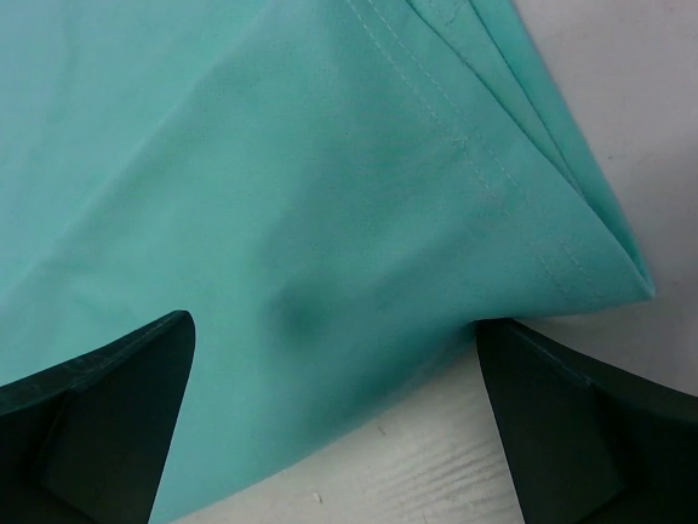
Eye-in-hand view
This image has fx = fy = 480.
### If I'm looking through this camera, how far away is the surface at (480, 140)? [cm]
Approximately 14.0 cm.

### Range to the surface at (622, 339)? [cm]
Depth: 13.3 cm.

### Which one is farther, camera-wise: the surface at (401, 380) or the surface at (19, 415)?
It's the surface at (401, 380).

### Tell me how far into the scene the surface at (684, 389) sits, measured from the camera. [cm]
I'd estimate 12.8 cm.

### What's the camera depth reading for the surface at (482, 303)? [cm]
I'd estimate 14.3 cm.

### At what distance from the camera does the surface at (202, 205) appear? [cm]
Maybe 18.4 cm.

